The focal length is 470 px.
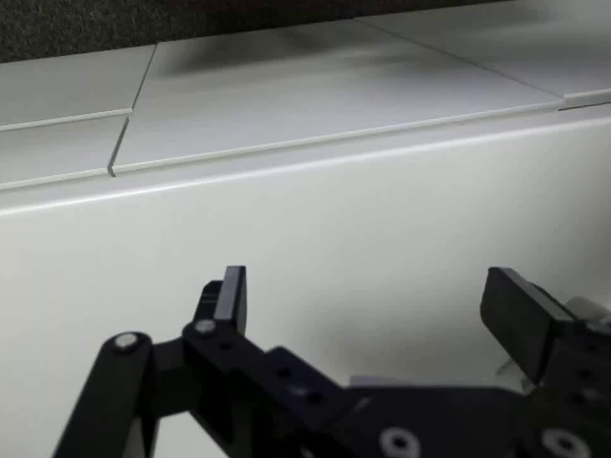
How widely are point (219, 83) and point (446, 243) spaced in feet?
1.039

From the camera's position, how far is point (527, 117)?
0.408 metres

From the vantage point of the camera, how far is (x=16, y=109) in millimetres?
511

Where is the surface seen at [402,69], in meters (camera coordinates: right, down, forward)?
(0.110, -0.182, 0.540)

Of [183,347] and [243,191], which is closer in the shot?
[183,347]

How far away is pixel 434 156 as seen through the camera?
0.389 metres

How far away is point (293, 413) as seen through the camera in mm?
83

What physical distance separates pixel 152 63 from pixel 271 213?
1.343 feet

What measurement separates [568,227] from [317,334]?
26.7 cm

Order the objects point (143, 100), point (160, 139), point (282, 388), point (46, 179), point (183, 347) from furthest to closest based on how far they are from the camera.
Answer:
point (143, 100) → point (160, 139) → point (46, 179) → point (183, 347) → point (282, 388)

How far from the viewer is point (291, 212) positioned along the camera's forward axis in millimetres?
385

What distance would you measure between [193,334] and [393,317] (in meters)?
0.391

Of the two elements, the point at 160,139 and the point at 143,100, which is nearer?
the point at 160,139

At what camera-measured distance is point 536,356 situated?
13.7cm

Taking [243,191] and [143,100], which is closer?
[243,191]

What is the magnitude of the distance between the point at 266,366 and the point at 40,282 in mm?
342

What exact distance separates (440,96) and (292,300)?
0.239 meters

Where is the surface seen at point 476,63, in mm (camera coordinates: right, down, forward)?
(191, -186, 534)

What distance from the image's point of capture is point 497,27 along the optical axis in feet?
2.238

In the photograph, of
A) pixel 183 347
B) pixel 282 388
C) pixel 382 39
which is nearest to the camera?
pixel 282 388

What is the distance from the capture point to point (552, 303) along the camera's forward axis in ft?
0.451

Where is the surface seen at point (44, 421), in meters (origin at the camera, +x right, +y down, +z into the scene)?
(-0.258, 0.190, 0.450)

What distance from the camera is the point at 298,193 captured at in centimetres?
37.7
